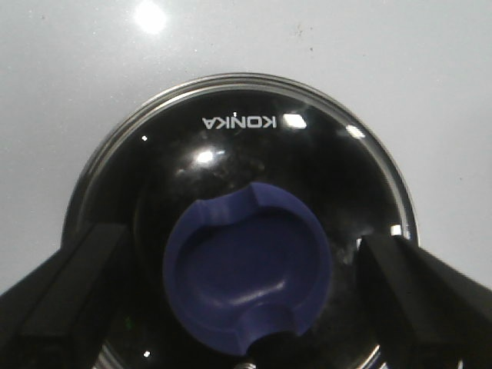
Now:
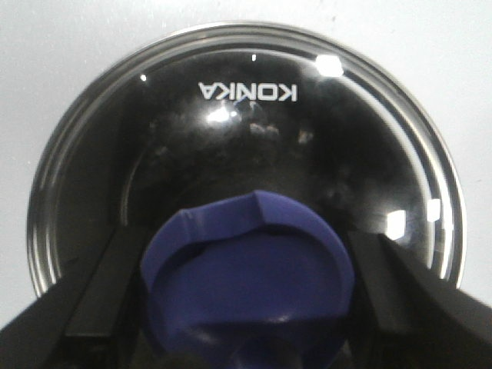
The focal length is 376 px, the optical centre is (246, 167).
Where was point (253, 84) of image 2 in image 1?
[243, 117]
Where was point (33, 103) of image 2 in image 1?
[55, 150]
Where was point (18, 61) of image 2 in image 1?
[42, 115]
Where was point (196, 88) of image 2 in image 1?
[200, 121]
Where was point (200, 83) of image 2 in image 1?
[203, 118]
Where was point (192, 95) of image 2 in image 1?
[197, 127]
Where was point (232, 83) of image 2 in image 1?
[227, 117]
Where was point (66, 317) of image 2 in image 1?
on the gripper
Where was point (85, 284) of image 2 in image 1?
on the gripper
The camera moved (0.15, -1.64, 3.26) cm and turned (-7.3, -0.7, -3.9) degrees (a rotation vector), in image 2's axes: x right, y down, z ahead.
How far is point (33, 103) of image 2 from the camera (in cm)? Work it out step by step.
In image 1: (55, 150)
Lens distortion: small
Corrected for the turn = (55, 150) rotated by (7.3, 0.7, 3.9) degrees = (61, 89)
Disparity in x = 61 - 33 = 28 px
Pixels from centre = 61 - 246 = -185 px
Depth = (focal length × move right - pixels from centre × move ahead) / disparity = (376 × 0.15 - (-185) × 3.26) / 28 = (56.4 - (-603.1)) / 28 = 659.5 / 28 = 23.6 cm
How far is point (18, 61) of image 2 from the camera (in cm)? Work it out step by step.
In image 1: (42, 115)
Lens distortion: small
Corrected for the turn = (42, 115) rotated by (7.3, 0.7, 3.9) degrees = (48, 51)
Disparity in x = 48 - 18 = 30 px
Pixels from centre = 48 - 246 = -198 px
Depth = (focal length × move right - pixels from centre × move ahead) / disparity = (376 × 0.15 - (-198) × 3.26) / 30 = (56.4 - (-645.48)) / 30 = 701.88 / 30 = 23.4 cm
